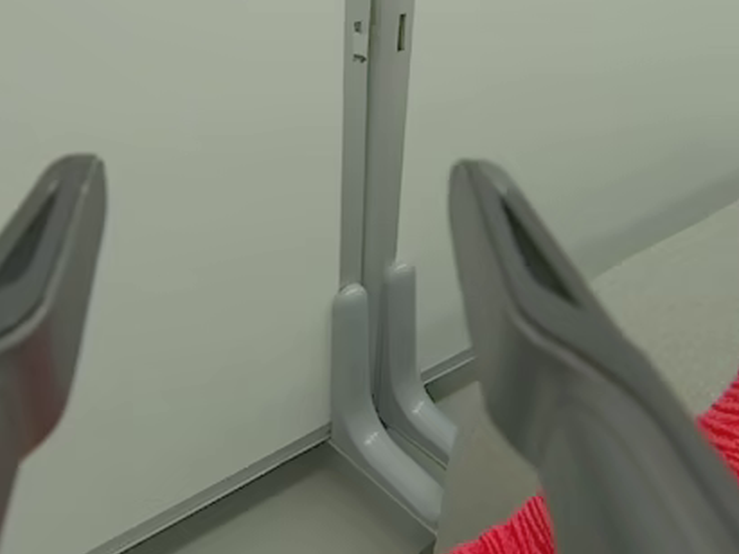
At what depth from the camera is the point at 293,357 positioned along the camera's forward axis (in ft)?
2.810

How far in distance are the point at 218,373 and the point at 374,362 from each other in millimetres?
212

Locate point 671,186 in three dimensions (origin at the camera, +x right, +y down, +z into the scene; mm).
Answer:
(389, -121, 1186)

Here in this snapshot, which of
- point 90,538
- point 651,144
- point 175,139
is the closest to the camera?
point 175,139

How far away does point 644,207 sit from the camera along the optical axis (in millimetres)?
1168

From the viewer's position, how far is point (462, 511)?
67.4 cm

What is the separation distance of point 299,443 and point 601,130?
19.40 inches

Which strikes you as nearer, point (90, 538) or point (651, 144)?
point (90, 538)

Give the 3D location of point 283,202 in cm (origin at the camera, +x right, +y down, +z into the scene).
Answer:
(-7.6, -6.7, 77.0)

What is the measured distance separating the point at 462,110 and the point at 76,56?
414mm

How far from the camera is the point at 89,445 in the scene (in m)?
0.722

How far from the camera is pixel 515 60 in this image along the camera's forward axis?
890 mm

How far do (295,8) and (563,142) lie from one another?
415mm

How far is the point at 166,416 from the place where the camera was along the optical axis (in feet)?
2.531

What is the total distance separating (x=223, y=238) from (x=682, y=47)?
640mm

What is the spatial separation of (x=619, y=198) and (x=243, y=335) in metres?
0.551

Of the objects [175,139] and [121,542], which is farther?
[121,542]

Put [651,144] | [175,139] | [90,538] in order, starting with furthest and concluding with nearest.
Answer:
[651,144], [90,538], [175,139]

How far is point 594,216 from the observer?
3.617 ft

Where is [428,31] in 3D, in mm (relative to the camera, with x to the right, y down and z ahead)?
(55, -226, 799)

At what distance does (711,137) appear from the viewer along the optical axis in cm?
120.0

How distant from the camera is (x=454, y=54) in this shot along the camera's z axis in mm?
832
